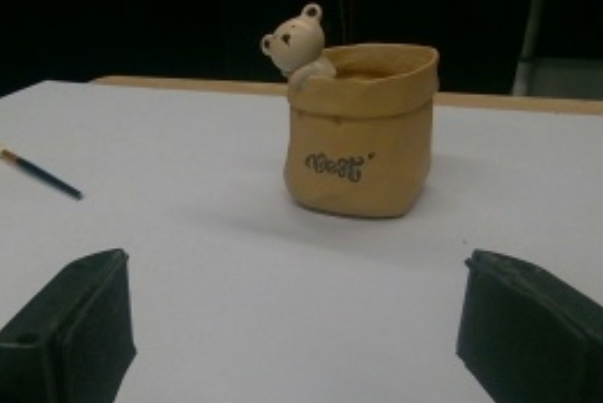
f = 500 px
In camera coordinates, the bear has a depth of 24 centimetres.
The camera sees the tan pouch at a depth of 26 centimetres.
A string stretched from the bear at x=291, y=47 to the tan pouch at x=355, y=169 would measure 7 centimetres.
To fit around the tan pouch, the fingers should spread 7 centimetres.
